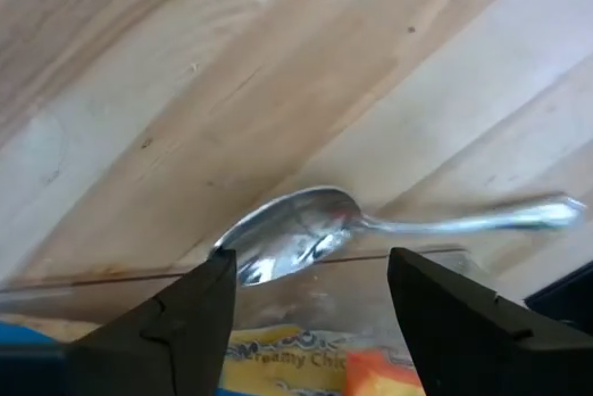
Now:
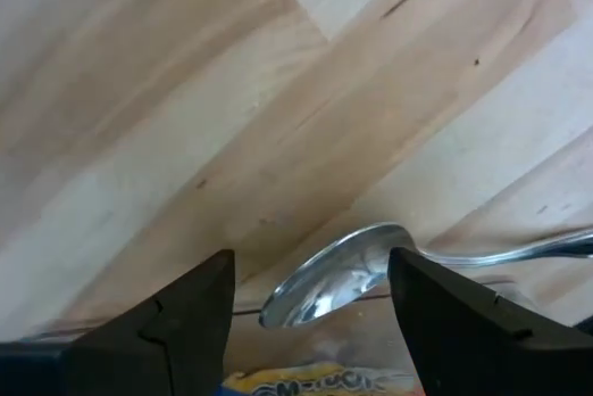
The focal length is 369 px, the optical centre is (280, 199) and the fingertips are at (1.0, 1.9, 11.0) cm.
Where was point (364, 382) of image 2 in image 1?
[318, 342]
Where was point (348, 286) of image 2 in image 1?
[290, 249]
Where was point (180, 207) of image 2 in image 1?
[125, 167]
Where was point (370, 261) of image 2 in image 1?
[311, 225]
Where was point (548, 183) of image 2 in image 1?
[493, 154]
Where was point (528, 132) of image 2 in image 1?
[470, 102]
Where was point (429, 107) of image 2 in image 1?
[370, 73]
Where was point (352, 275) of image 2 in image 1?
[294, 238]
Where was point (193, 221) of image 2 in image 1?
[140, 182]
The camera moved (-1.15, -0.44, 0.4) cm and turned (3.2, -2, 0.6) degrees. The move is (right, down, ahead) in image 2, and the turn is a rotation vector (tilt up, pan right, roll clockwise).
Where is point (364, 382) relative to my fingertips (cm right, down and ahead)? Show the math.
Match in image 1: (318, 342)
Lens distortion: small
Without the rotation = (318, 342) rotated by (-3.2, 2, -0.6) degrees = (334, 366)
Shift in x = 334 - 364 = -30 px
Pixels from centre = 334 - 280 = 54 px
Depth = (focal length * move right - pixels from centre * move ahead) / shift = (369 * (-1.15) - 54 * 0.4) / (-30) = (-424.35 - 21.6) / (-30) = -445.95 / (-30) = 14.9 cm
Right of the camera = (x - centre x) * depth / focal length = (364 - 280) * 14.9 / 369 = 3.4 cm
Down from the camera = (y - centre y) * depth / focal length = (382 - 199) * 14.9 / 369 = 7.4 cm
From the fingertips = (right, down, depth) - fingertips = (3.4, 7.4, 14.9) - (1.0, 1.9, 11.0) = (2.4, 5.5, 3.9) cm
Between the fingers? no
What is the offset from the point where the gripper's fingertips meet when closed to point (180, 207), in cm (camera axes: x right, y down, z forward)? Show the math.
Match in image 1: (125, 167)
Lens distortion: small
Without the rotation = (125, 167) rotated by (-3.2, 2, -0.6) degrees = (140, 190)
Shift in x = 140 - 180 = -40 px
Pixels from centre = 140 - 280 = -140 px
Depth = (focal length * move right - pixels from centre * move ahead) / shift = (369 * (-1.15) - (-140) * 0.4) / (-40) = (-424.35 - (-56)) / (-40) = -368.35 / (-40) = 9.2 cm
Right of the camera = (x - centre x) * depth / focal length = (180 - 280) * 9.2 / 369 = -2.5 cm
Down from the camera = (y - centre y) * depth / focal length = (207 - 199) * 9.2 / 369 = 0.2 cm
From the fingertips = (right, down, depth) - fingertips = (-2.5, 0.2, 9.2) - (1.0, 1.9, 11.0) = (-3.5, -1.7, -1.8) cm
Between the fingers? no
